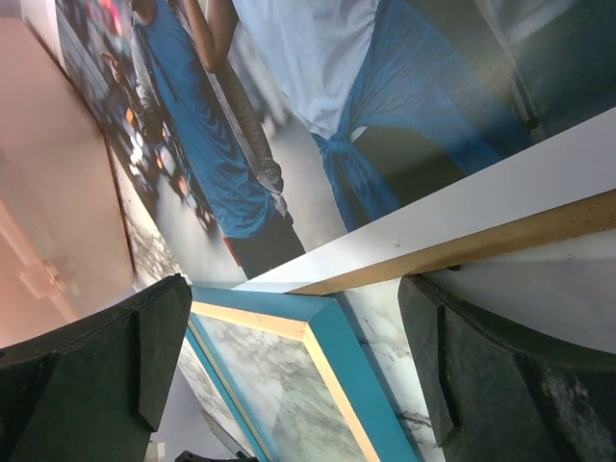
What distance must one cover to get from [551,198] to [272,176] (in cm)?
12.2

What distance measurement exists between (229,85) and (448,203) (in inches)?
4.58

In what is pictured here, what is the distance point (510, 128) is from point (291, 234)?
0.408ft

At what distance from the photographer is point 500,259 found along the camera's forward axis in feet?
0.386

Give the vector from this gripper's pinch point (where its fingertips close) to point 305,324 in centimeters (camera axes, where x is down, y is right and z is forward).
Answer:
(2.4, 0.4, 3.1)

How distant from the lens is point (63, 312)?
562mm

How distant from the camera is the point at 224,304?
280 mm

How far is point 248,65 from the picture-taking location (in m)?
0.160

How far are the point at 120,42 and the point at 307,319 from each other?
217 millimetres

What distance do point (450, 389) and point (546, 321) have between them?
4.1cm

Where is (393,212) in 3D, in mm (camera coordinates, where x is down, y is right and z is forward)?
(-8, 30, 139)

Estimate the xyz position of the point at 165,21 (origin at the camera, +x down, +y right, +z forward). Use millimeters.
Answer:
(-109, -75, 193)

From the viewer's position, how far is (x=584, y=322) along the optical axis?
107 millimetres

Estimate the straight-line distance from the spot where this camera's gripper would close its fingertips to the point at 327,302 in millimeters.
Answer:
45

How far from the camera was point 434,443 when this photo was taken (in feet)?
0.641

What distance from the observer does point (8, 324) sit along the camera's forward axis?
497 millimetres

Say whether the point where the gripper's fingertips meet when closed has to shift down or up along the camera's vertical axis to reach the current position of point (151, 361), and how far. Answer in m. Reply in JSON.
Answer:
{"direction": "down", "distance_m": 0.019}

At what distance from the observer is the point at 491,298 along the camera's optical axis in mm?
127

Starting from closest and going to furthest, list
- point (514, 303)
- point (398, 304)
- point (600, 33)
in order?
point (600, 33) < point (514, 303) < point (398, 304)

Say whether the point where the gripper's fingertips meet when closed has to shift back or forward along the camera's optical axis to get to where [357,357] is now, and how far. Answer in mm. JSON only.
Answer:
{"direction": "forward", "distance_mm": 42}

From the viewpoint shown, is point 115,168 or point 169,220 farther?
point 115,168

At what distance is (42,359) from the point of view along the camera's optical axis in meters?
0.070

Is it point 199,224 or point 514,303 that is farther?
point 199,224

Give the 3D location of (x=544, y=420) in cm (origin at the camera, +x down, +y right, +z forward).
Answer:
(3.0, 3.8, 6.0)

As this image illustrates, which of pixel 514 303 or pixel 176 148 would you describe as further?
pixel 176 148

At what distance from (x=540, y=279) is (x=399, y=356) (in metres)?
0.089

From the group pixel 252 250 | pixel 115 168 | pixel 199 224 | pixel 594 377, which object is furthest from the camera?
pixel 115 168
